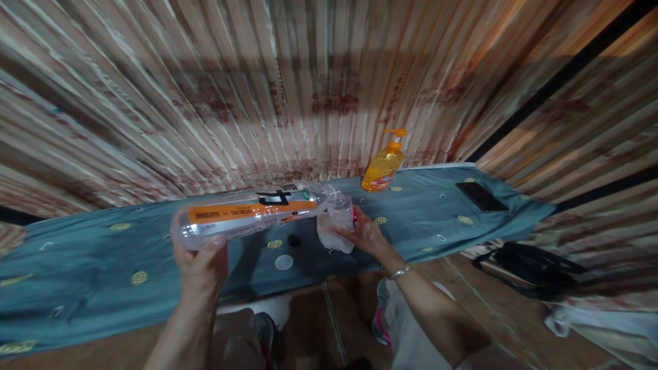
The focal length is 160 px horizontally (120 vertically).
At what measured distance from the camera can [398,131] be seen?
383 millimetres

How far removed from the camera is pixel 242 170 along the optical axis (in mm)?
1072

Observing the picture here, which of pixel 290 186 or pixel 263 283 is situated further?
pixel 263 283

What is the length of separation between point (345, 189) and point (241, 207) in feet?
1.362

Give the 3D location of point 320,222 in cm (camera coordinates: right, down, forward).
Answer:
(-0.8, 12.5, 46.9)

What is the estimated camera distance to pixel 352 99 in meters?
0.750

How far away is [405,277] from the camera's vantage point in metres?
0.292

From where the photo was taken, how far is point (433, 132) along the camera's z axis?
1.013m

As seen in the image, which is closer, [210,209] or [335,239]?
[210,209]

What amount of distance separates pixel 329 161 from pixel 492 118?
0.889 meters

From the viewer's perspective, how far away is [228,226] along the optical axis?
0.681 ft

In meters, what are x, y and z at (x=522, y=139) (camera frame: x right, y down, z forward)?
(0.975, -0.321, 0.809)

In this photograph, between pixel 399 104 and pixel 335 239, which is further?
pixel 399 104

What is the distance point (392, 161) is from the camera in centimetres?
46.8

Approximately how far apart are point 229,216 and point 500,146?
4.278 ft

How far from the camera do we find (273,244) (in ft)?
1.411

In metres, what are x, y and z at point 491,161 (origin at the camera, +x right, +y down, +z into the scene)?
(0.936, -0.203, 0.917)

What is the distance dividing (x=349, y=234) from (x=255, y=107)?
0.825 metres

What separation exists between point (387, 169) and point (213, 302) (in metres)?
0.507

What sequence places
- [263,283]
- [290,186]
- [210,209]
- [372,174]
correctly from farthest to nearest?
[372,174] → [263,283] → [290,186] → [210,209]

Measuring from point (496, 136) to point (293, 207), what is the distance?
86.1 cm

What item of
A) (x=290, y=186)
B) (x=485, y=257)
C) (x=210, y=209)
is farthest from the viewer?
(x=485, y=257)

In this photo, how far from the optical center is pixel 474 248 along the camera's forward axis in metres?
0.840
